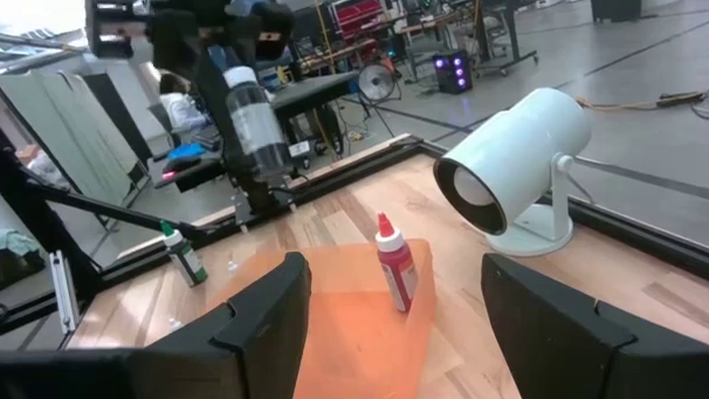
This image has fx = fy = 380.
Which one's nearer, the spot at 374,132 or the red bottle seen at 393,265?
The red bottle seen at 393,265
Identify whichever of the spot at 449,90 and the spot at 582,263 lies farther from the camera.
The spot at 449,90
Find the distance between the spot at 170,31 and the camera.
Roughly 0.32m
